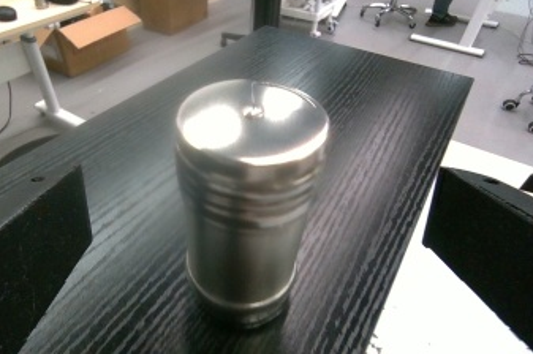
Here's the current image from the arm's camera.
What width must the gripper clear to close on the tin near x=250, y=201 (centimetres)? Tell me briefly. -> Somewhere near 3.5 cm.
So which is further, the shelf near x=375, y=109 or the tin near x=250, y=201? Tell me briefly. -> That's the shelf.
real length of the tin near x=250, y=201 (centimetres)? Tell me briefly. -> 7.7 cm end to end.
